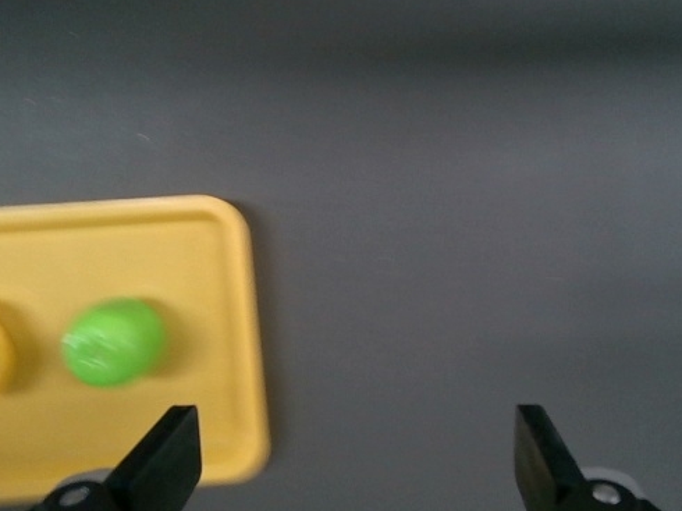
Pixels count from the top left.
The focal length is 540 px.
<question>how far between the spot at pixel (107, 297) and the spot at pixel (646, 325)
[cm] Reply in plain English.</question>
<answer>It comes to 52.8 centimetres.</answer>
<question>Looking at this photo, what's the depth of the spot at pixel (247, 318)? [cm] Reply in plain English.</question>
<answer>It's about 52.1 centimetres away.</answer>
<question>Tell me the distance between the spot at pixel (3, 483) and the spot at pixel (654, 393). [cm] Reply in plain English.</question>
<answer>Around 64.4 centimetres.</answer>
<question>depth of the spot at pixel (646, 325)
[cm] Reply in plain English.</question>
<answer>52.4 centimetres or so.</answer>
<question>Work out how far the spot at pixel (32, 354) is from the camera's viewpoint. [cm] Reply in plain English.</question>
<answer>That's 53.0 centimetres.</answer>
